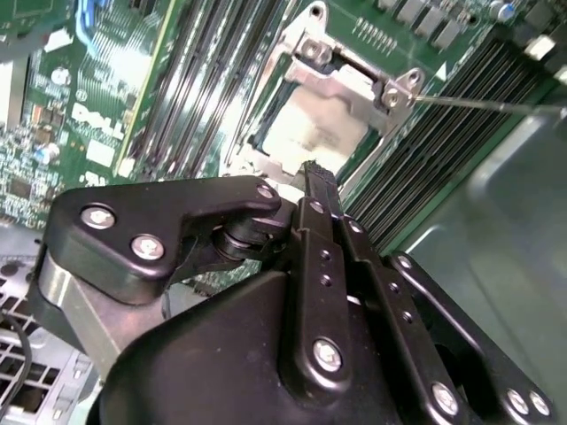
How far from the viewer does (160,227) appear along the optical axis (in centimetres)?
7.9

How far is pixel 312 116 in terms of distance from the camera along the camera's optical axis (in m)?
0.171

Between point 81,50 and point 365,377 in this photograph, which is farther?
point 81,50

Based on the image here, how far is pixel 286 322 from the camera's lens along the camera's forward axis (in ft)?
0.241

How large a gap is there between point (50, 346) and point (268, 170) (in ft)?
0.632

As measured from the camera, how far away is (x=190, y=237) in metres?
0.098

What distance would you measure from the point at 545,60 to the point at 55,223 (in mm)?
187

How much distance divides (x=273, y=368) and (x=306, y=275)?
0.024 m

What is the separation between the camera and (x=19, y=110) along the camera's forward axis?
174 millimetres

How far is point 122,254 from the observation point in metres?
0.067

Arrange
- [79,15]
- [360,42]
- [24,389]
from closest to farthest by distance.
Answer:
[79,15] → [360,42] → [24,389]

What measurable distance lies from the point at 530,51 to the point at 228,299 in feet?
0.526

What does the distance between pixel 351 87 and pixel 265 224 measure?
0.087 m

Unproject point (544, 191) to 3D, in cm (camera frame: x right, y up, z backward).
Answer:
(12.0, 0.9, -15.9)

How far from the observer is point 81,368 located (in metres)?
0.232

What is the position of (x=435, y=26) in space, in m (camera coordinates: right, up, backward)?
(0.066, 0.079, -0.149)

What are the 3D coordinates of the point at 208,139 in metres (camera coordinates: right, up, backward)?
(-0.039, 0.037, -0.184)

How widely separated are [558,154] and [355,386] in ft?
0.518

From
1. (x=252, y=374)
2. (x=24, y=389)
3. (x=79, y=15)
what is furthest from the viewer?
(x=24, y=389)

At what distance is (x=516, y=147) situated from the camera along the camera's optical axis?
18.3cm

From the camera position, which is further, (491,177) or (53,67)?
(491,177)

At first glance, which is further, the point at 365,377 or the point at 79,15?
the point at 79,15

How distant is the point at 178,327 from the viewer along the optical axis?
0.207 feet
